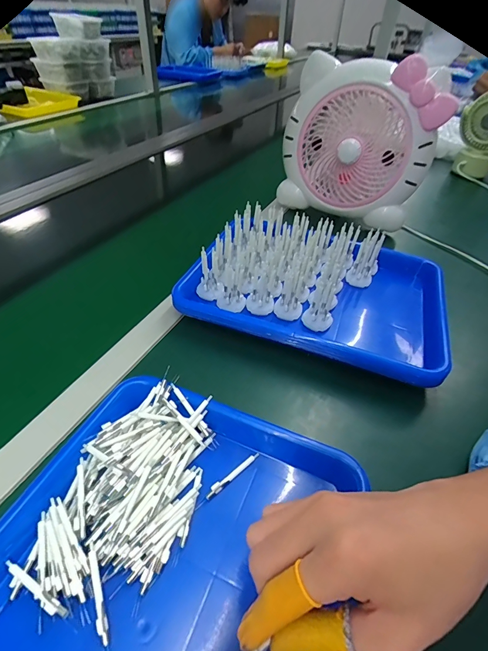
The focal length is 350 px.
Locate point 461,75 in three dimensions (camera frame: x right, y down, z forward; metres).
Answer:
(0.485, -0.557, 0.776)

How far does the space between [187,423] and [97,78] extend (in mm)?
1327

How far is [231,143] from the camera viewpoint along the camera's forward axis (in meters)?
1.774

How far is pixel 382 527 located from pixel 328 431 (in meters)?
0.177

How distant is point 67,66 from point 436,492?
1.436 metres

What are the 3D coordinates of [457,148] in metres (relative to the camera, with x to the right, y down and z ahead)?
(0.442, -0.366, 0.722)

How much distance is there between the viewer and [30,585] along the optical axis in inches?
9.26

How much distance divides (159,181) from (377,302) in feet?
4.110

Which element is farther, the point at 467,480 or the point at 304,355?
the point at 304,355

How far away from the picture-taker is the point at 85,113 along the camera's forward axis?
1.147 metres

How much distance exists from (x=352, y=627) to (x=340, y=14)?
2.127 meters

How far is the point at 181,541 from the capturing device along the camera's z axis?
0.869 feet

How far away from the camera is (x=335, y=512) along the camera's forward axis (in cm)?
19.1

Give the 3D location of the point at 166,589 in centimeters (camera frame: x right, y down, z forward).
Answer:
(-5.5, 18.6, 24.5)

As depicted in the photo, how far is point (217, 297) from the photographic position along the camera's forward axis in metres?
0.452

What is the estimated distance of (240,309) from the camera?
44.6 centimetres

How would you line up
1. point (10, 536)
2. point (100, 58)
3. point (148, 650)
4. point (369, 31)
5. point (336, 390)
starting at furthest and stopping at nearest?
point (369, 31)
point (100, 58)
point (336, 390)
point (10, 536)
point (148, 650)

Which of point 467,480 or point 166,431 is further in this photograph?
point 166,431

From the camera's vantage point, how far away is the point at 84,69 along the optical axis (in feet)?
3.724

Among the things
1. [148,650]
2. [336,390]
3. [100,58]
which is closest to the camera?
[148,650]

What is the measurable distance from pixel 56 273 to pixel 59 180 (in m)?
0.789

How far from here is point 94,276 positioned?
29.86 inches

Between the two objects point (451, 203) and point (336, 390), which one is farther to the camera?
point (451, 203)
